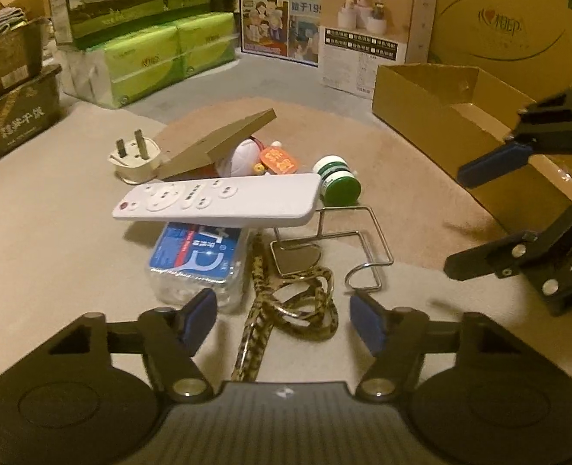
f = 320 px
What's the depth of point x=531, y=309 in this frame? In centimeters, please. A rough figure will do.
~18 centimeters
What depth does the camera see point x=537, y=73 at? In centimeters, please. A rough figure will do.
~33 centimeters
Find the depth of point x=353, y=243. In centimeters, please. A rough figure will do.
~22 centimeters
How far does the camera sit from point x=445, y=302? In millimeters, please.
~189 millimeters
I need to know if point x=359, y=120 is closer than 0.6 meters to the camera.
yes
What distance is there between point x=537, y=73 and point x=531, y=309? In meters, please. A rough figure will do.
~0.39 meters
